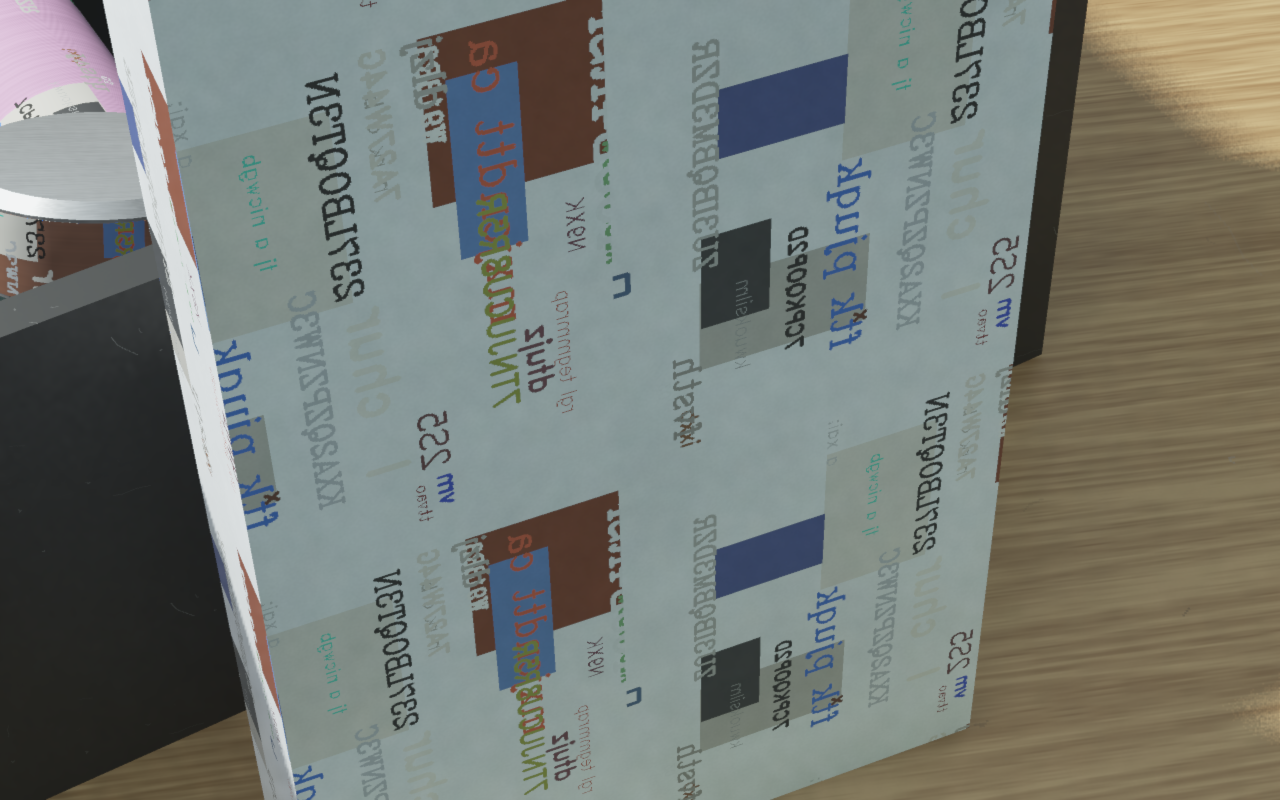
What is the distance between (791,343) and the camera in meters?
0.592

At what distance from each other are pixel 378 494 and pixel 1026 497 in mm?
291

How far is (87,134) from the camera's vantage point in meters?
0.757

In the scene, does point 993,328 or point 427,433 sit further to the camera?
point 993,328

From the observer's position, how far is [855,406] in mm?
616

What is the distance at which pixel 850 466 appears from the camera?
0.631 metres

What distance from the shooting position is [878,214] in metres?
0.575

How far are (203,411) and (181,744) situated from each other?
0.628 ft

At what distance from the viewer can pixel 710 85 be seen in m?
0.528

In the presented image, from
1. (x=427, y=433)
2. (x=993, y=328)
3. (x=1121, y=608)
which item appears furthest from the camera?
(x=1121, y=608)

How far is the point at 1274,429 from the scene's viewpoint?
2.679 ft

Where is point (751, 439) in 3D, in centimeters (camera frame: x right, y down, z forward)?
(2.7, 0.9, 60.9)

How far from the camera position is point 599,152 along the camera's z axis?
528 millimetres

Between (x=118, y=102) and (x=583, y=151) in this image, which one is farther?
(x=118, y=102)

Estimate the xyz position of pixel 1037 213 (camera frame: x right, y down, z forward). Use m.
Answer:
(0.124, -0.058, 0.794)

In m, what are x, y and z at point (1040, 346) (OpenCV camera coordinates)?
(0.133, -0.018, 0.840)

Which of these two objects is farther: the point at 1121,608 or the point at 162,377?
the point at 1121,608

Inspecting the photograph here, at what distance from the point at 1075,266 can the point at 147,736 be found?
14.01 inches

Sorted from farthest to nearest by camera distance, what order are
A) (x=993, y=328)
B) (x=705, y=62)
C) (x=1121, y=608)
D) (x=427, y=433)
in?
(x=1121, y=608)
(x=993, y=328)
(x=427, y=433)
(x=705, y=62)

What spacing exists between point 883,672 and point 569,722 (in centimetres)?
9.5

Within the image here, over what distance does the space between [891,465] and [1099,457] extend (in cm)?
19.1

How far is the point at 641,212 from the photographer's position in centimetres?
54.4

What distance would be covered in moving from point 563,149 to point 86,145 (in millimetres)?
270
